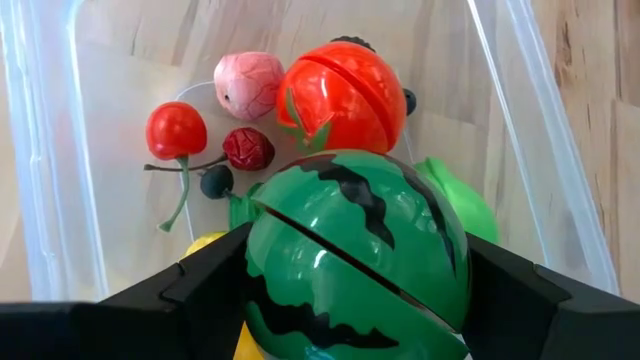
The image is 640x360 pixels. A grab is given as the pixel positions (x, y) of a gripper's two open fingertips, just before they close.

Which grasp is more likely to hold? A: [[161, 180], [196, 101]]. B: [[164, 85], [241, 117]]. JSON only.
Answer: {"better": "A", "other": "slips"}

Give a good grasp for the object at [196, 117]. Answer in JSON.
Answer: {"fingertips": [[158, 76], [207, 210]]}

